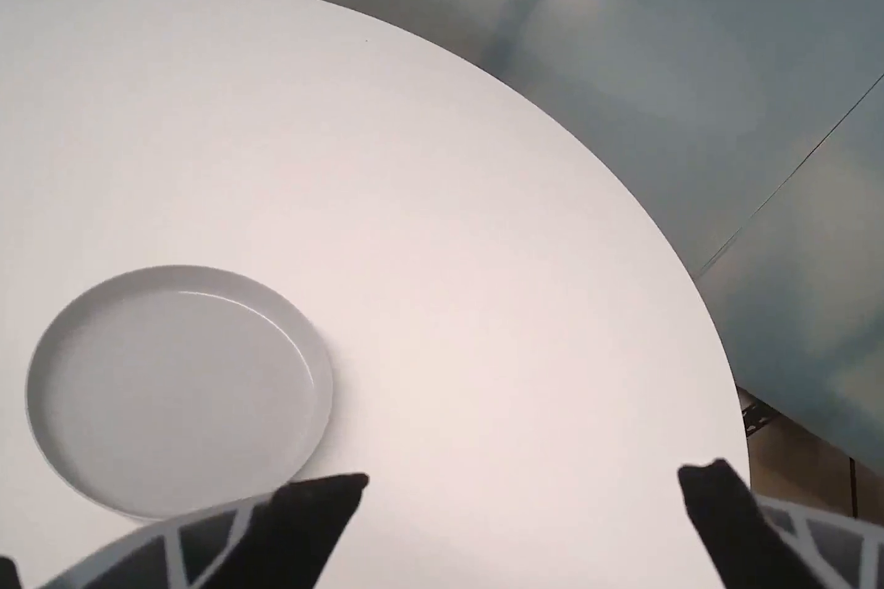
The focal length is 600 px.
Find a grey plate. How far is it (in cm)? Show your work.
Location: (179, 383)
Edge pixels: (30, 423), (325, 350)
Span in pixels = sqrt((325 - 30)^2 + (423 - 350)^2) = 304 px
True span: about 18.8 cm
Distance from the camera = focal length * true span / span in pixels = 600 * 18.8 / 304 = 37.1 cm
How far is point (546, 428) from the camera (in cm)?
48.7
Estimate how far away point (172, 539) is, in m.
0.08
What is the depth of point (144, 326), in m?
0.39
